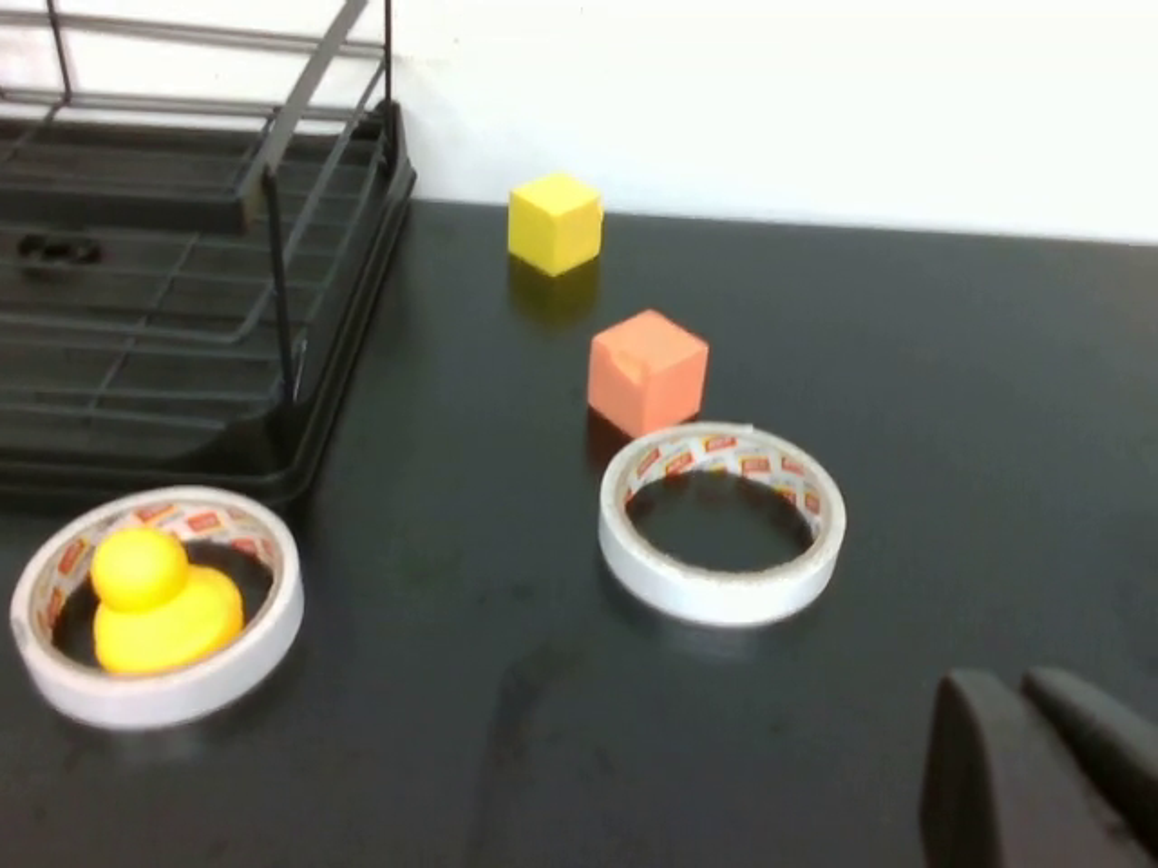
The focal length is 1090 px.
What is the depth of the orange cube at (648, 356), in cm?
54.1
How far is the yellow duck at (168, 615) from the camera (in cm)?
38.5
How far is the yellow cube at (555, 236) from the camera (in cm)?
64.8
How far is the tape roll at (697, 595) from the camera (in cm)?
46.5
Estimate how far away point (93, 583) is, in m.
0.384
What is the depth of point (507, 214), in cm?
66.8
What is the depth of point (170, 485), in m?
0.453
